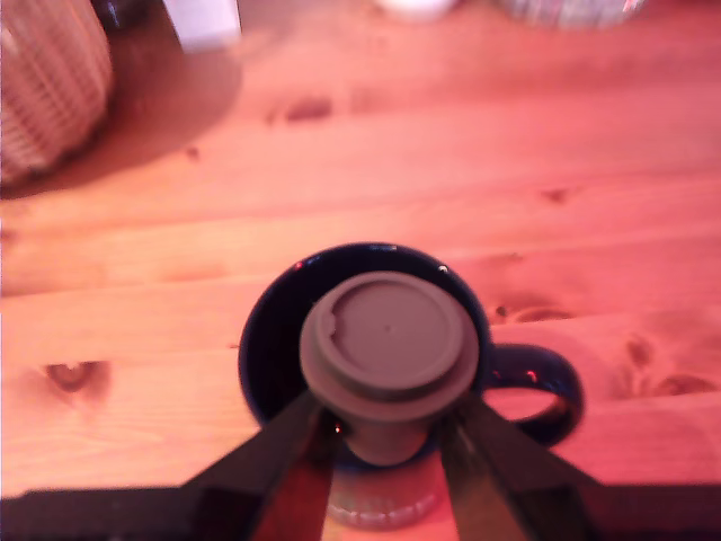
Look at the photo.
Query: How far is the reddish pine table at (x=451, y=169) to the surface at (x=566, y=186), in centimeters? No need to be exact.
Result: 7 cm
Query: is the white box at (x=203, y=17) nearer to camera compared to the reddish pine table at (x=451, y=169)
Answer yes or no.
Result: no
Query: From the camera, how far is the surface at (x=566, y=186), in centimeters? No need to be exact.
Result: 33 cm
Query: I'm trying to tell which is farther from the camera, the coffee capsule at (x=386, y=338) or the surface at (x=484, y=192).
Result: the surface at (x=484, y=192)
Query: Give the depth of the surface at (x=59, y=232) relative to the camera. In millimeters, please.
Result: 333 mm
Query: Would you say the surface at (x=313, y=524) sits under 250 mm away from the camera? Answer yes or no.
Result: yes
